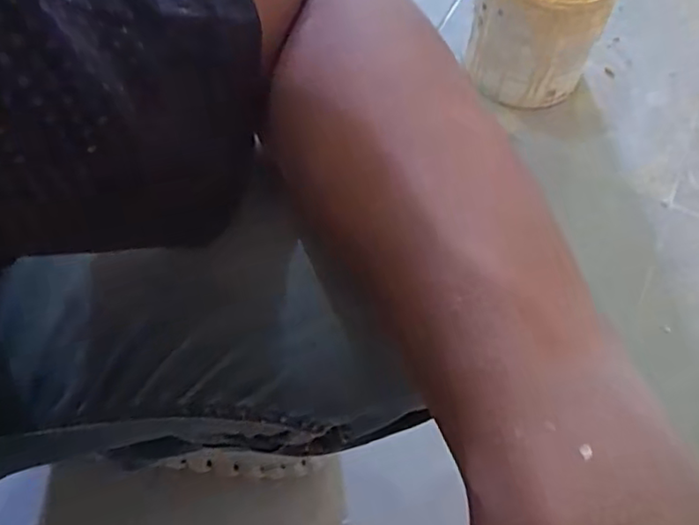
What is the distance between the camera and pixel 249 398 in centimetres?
26.5

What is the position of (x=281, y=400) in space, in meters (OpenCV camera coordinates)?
(-0.027, 0.056, 0.259)

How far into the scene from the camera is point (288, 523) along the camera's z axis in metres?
0.59

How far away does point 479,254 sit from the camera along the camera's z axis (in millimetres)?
157

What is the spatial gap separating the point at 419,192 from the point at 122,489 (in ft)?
1.85

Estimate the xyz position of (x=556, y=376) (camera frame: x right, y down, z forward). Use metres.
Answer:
(0.047, 0.025, 0.137)

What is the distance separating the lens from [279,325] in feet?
0.80

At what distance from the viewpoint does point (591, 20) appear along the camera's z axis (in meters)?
0.71

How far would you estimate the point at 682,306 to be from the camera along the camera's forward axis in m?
0.72

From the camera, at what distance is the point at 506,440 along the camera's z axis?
0.439ft

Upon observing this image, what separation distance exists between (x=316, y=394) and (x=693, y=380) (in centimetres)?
59.7

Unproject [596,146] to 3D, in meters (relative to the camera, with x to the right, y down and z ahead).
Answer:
(0.348, -0.163, 0.827)

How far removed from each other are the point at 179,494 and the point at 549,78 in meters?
0.66

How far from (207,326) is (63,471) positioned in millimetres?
478

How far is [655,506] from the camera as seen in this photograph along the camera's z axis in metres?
0.12

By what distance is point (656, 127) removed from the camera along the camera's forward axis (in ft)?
2.76
